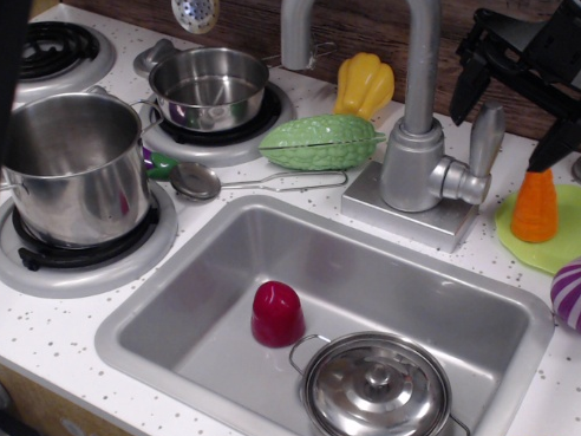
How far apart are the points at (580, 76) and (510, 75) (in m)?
0.04
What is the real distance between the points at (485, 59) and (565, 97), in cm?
5.2
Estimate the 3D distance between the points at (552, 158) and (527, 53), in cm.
6.9
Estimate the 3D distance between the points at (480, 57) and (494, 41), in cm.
1.3
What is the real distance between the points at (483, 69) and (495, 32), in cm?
2.1
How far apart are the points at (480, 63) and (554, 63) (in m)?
0.04
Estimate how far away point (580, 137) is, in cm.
41.4
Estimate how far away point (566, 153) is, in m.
0.43
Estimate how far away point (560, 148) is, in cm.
42.7
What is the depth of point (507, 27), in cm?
40.6
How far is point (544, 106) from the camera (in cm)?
42.3
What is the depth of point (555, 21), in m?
0.38
